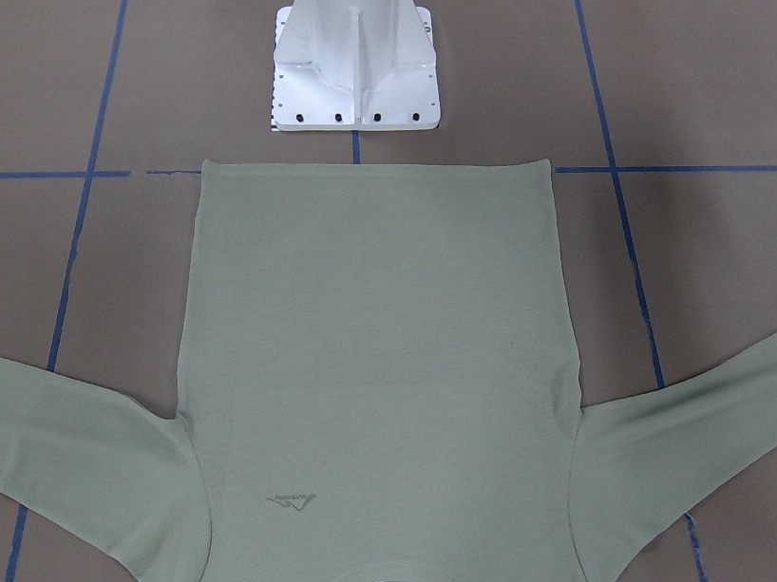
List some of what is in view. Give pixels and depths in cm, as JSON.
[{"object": "green long-sleeve shirt", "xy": [377, 459], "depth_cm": 81.4}]
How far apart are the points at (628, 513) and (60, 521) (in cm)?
67.2
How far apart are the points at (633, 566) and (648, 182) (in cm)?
57.5
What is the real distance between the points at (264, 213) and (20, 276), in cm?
34.2
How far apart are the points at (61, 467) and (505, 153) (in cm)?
76.0
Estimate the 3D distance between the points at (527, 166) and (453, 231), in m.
0.16
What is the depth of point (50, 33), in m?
1.09
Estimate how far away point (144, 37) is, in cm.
108.8
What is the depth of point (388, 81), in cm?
104.7
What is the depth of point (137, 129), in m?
1.01
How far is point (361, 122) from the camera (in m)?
1.02
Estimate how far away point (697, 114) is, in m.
1.08
